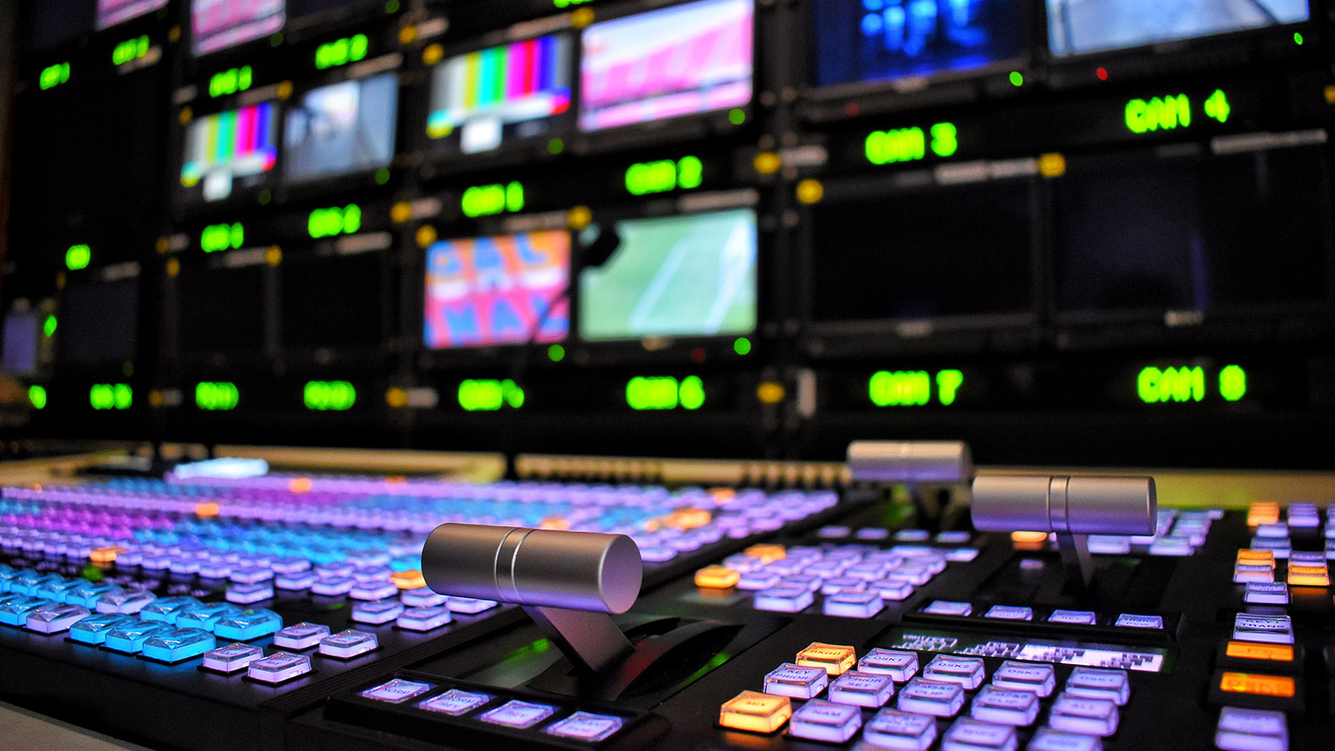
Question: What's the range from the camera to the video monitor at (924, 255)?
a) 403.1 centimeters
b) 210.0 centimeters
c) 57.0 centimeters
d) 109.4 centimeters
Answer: d)

